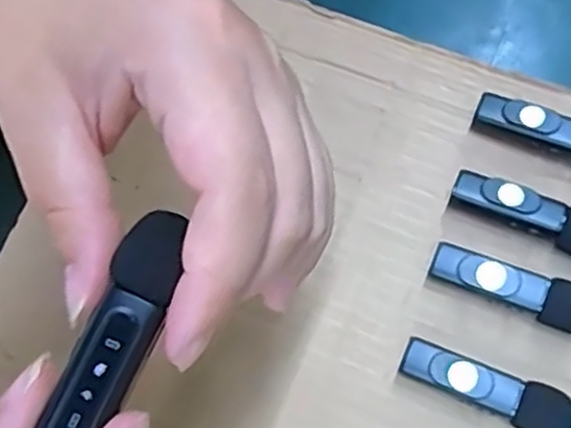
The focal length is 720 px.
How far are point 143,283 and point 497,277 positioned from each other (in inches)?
5.91

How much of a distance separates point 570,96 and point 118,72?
214 mm

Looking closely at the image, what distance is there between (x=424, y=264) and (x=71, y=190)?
0.524 ft

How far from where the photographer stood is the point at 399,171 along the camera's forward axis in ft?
0.996

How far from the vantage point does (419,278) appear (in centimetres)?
29.1

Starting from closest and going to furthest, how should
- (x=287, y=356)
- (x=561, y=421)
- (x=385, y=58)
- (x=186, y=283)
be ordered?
(x=186, y=283) < (x=561, y=421) < (x=287, y=356) < (x=385, y=58)

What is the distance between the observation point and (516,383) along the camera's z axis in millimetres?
259

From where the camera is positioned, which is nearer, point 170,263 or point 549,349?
point 170,263

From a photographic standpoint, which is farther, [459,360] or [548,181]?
[548,181]

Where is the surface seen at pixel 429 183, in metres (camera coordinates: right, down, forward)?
(0.060, -0.013, 0.301)

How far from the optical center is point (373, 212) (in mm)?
300

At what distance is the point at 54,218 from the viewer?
178 millimetres

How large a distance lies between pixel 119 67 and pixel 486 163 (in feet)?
0.602

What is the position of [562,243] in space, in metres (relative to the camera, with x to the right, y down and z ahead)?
(0.111, 0.012, 0.284)

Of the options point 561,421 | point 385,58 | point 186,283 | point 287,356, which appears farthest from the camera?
point 385,58

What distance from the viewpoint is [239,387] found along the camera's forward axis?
0.928 feet

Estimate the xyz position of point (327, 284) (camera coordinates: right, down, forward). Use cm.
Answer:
(1.7, 2.8, 29.2)

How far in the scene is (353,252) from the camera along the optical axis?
295mm

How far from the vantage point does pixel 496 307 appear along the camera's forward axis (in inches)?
11.20

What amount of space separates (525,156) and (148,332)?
0.194 meters

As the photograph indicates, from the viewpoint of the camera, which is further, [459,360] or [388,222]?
[388,222]

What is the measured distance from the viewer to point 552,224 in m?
0.276

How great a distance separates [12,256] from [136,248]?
6.05 inches
